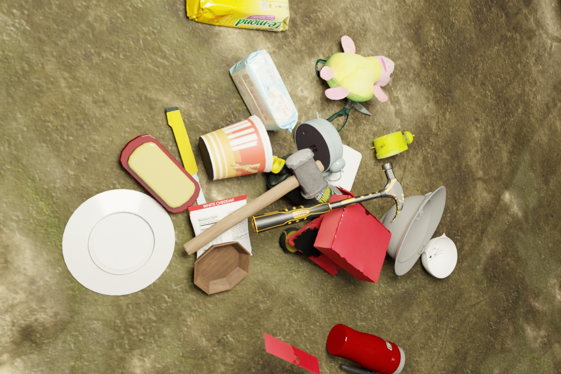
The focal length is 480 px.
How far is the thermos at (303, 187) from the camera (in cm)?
109.6
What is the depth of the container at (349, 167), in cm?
116.6
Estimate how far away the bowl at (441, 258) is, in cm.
133.4
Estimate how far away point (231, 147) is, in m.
0.934
